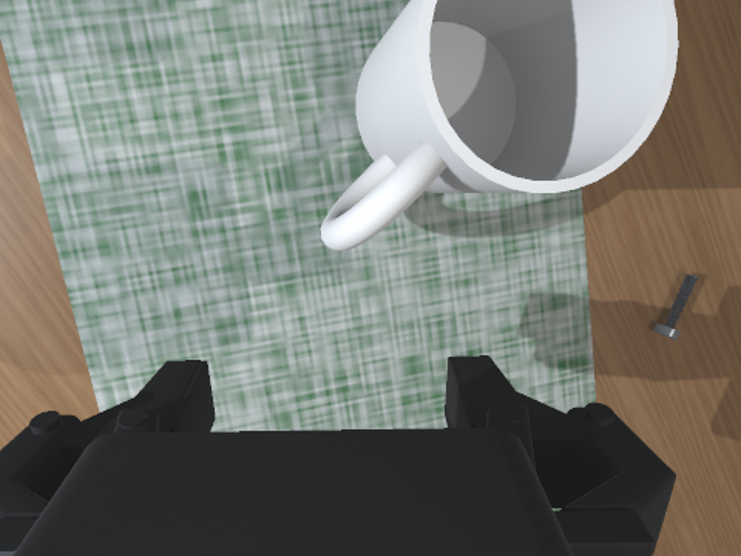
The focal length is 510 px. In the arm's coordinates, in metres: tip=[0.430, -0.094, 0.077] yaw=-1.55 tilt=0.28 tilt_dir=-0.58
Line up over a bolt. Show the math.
Bolt: pixel (676, 308)
Spot straight below the gripper: (301, 300)
Gap right in the picture ≈ 0.164 m
Gap up in the picture ≈ -0.009 m
Picture right, in the arm's axes = (cos(yaw), sin(yaw)) = (cos(-1.55), sin(-1.55)) = (0.021, -1.000)
Picture up, in the arm's axes = (-sin(yaw), cos(yaw)) = (1.000, 0.021)
Move = gap right * picture right + gap up * picture up = 0.164 * (0.021, -1.000) + (-0.009) * (1.000, 0.021) = (-0.006, -0.164) m
Target = tip + move = (0.430, -0.094) + (-0.006, -0.164) = (0.424, -0.258) m
Length of the move = sqrt((-0.006)^2 + (-0.164)^2) = 0.164 m
Lined up already (within 0.02 m)? 0.164 >= 0.02, so no
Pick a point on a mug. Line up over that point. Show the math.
Mug: pixel (504, 101)
Spot straight below the gripper: (301, 300)
Gap right in the picture ≈ 0.081 m
Gap up in the picture ≈ 0.077 m
Picture right, in the arm's axes = (cos(yaw), sin(yaw)) = (cos(-1.55), sin(-1.55)) = (0.021, -1.000)
Picture up, in the arm's axes = (-sin(yaw), cos(yaw)) = (1.000, 0.021)
Move = gap right * picture right + gap up * picture up = 0.081 * (0.021, -1.000) + 0.077 * (1.000, 0.021) = (0.079, -0.079) m
Target = tip + move = (0.430, -0.094) + (0.079, -0.079) = (0.509, -0.173) m
Length of the move = sqrt(0.079^2 + (-0.079)^2) = 0.112 m
Lined up already (within 0.02 m)? 0.112 >= 0.02, so no
